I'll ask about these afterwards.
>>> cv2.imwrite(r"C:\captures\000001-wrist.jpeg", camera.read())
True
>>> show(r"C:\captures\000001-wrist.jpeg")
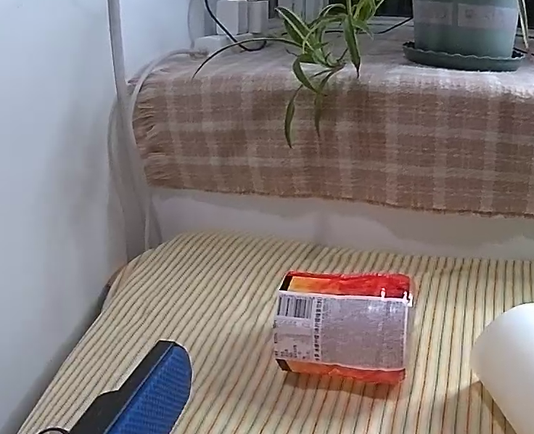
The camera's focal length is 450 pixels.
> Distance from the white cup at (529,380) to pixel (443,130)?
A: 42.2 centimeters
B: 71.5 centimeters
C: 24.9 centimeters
C
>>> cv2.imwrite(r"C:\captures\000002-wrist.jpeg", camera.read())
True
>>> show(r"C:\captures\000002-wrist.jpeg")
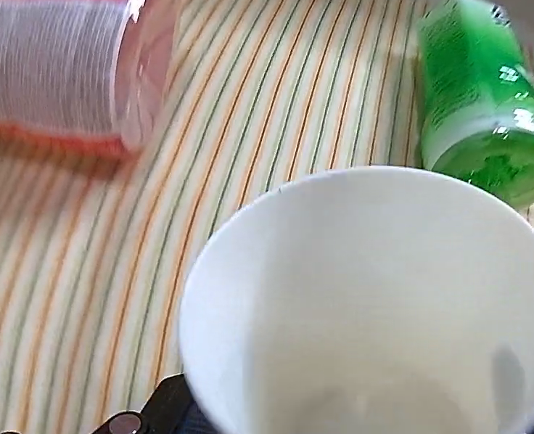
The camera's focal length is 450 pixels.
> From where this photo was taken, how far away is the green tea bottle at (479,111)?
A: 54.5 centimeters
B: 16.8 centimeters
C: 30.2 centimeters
B
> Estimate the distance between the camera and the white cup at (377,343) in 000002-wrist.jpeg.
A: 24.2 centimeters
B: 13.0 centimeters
B
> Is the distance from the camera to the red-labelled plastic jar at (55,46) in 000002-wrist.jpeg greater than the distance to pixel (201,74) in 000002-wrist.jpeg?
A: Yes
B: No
B
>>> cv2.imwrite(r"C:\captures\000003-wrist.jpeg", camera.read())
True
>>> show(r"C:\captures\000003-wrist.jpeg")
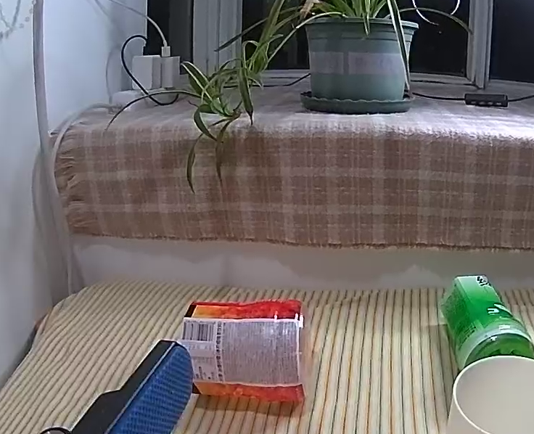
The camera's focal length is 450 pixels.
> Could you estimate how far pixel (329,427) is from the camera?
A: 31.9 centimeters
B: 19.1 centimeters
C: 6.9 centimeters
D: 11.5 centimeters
A
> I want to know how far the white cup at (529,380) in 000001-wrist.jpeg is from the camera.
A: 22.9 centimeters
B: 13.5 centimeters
A
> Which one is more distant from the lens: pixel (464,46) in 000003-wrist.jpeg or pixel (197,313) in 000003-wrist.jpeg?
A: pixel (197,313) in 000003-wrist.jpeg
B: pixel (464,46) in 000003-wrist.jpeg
B
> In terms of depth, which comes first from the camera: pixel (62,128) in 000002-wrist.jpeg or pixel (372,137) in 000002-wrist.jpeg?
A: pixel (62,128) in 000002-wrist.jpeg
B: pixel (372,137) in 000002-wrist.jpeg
A
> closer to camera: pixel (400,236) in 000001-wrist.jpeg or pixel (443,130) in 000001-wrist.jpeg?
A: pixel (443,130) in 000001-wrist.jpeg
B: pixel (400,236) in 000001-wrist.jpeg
A
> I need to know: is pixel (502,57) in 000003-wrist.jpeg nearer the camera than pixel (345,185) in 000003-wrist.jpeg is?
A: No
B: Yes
A
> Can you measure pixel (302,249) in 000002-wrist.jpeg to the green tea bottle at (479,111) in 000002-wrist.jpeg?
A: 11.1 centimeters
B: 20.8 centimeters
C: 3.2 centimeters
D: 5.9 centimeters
A
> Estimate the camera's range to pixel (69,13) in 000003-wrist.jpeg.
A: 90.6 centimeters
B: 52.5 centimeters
B
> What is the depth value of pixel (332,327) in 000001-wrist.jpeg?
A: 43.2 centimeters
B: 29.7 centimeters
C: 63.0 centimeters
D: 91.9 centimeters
B
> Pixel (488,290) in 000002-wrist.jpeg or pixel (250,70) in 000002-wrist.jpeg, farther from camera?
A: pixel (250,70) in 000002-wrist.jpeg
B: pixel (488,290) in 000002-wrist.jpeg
A
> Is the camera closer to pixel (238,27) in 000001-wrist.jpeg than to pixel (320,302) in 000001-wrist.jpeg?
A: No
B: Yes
A
